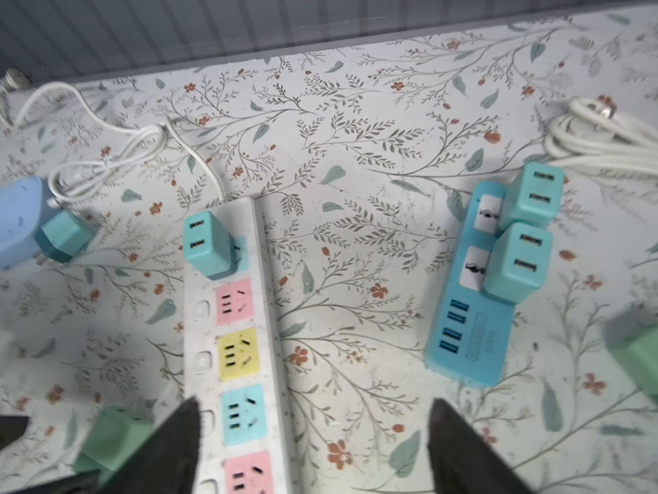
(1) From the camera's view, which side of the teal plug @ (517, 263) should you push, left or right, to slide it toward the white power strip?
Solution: right
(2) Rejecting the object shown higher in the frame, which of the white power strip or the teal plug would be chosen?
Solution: the white power strip
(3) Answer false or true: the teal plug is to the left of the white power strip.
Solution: false
